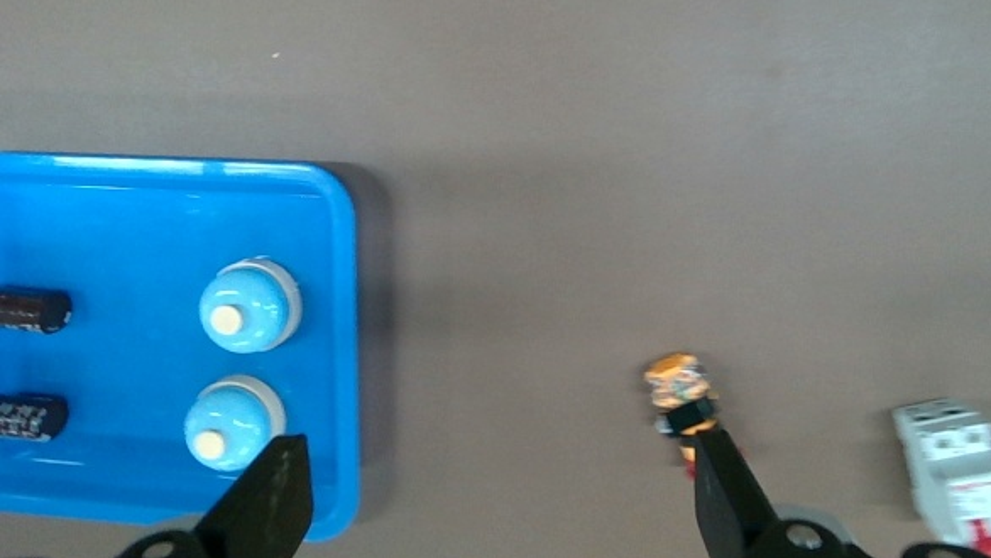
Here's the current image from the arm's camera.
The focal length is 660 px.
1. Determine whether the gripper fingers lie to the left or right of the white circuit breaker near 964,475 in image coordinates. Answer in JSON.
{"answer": "left"}
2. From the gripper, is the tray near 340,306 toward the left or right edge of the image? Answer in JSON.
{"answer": "left"}
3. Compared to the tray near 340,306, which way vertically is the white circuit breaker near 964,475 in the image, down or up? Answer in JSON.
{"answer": "down"}
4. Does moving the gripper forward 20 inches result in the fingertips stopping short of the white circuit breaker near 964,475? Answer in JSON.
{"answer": false}
